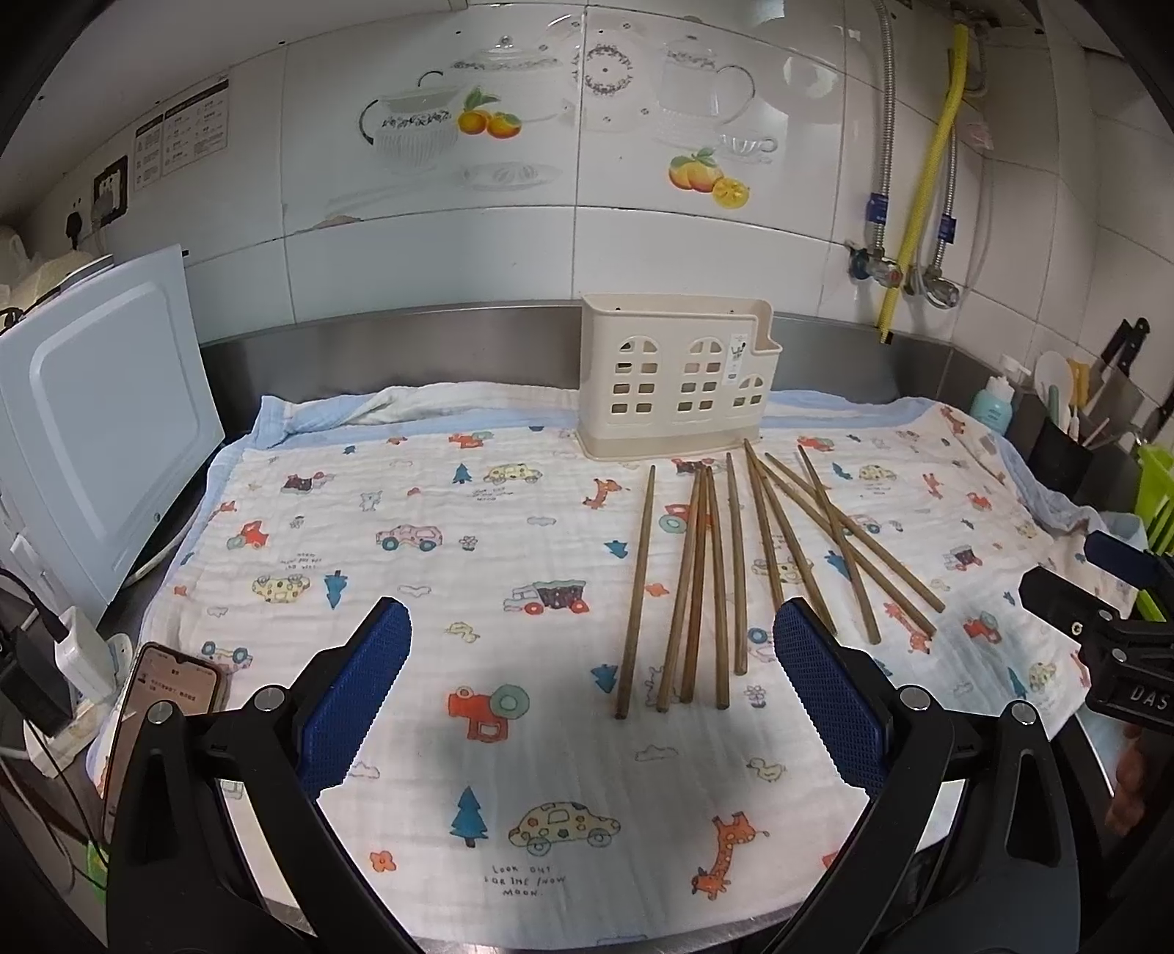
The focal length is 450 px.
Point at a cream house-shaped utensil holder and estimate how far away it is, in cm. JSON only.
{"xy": [679, 372], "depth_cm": 38.2}
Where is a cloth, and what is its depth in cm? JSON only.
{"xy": [495, 806], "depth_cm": 17.1}
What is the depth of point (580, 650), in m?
0.254
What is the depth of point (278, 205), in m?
0.343
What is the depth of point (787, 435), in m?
0.481
